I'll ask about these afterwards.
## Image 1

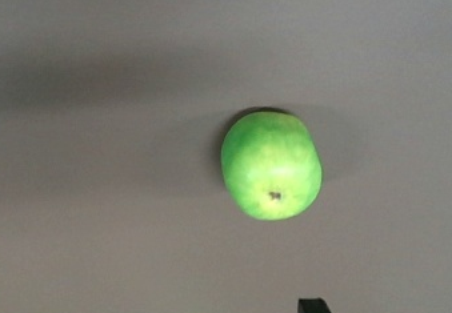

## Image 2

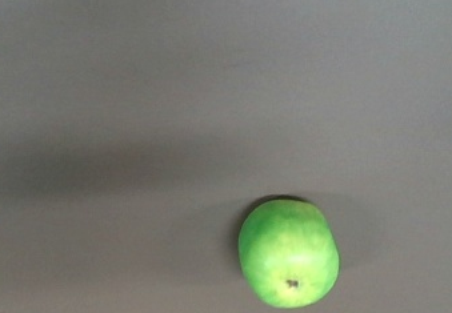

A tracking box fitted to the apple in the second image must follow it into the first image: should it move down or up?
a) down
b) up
b) up
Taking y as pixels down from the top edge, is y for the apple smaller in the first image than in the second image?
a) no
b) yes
b) yes
